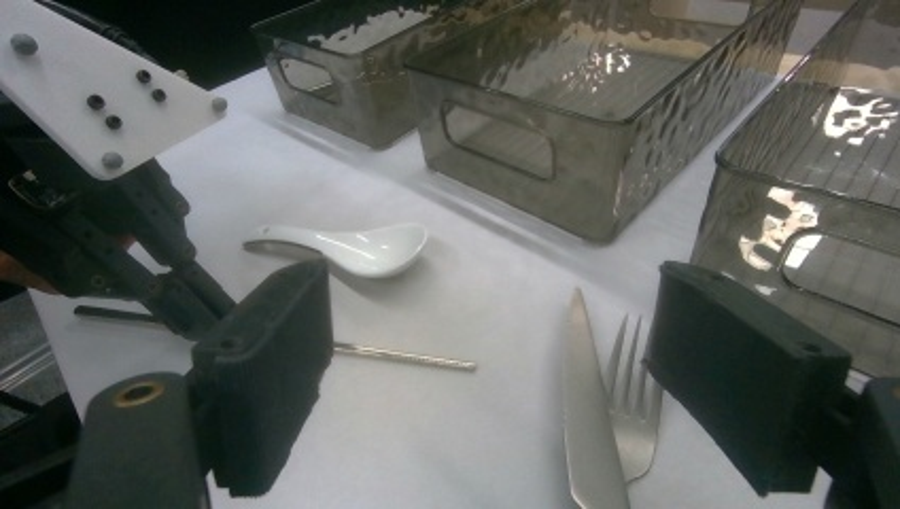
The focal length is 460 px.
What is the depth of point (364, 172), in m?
0.34
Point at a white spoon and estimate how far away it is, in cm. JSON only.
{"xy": [376, 253], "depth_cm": 27.1}
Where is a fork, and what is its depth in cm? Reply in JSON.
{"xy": [635, 406], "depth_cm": 18.8}
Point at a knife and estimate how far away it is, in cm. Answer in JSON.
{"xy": [591, 450], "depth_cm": 16.8}
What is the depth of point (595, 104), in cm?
36.9
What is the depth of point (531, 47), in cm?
37.0
